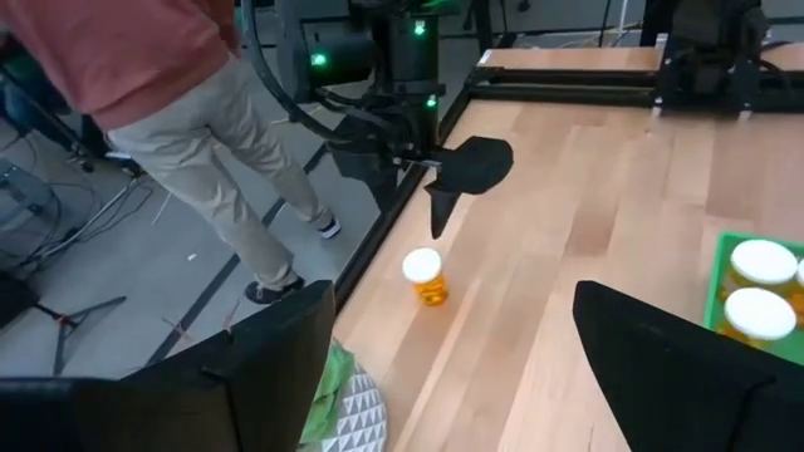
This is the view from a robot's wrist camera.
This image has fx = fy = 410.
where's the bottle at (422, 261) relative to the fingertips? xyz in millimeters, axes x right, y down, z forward (10, 18, 362)
